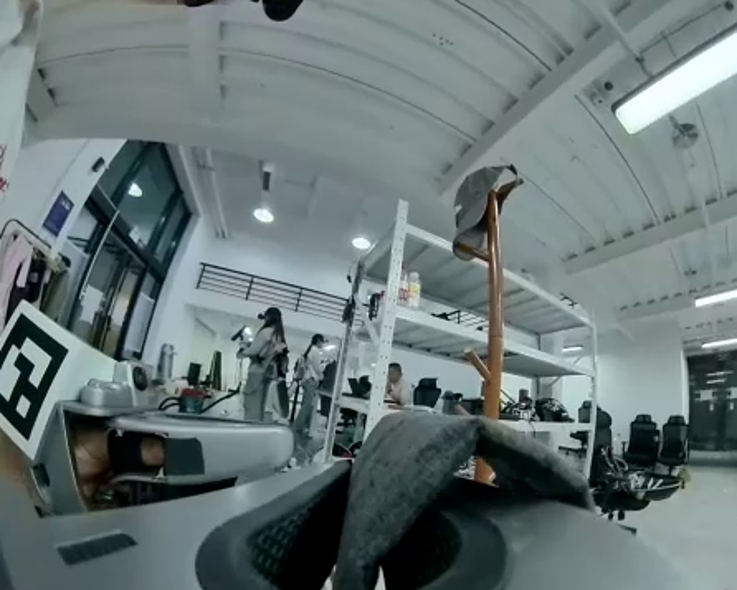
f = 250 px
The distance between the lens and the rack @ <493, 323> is 0.504 meters.
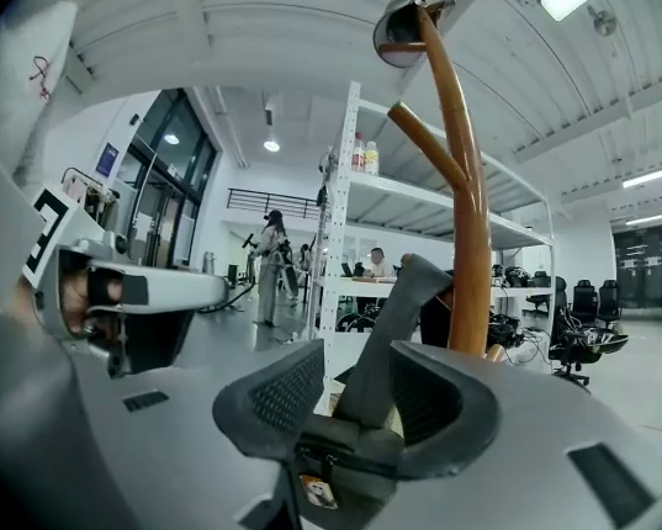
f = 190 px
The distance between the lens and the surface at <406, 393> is 0.091 meters.
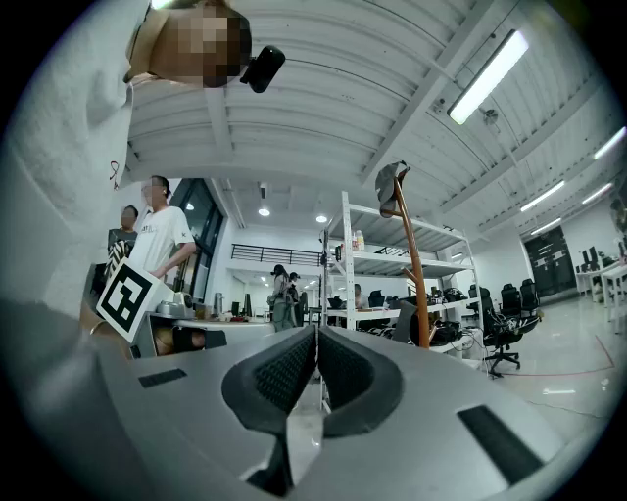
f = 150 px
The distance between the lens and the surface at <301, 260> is 6.637 meters.
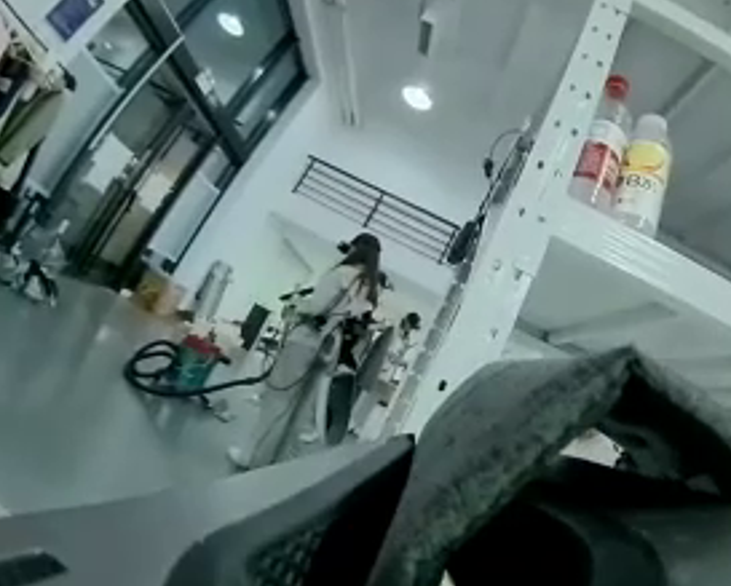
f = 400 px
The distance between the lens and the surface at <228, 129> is 5.218 meters.
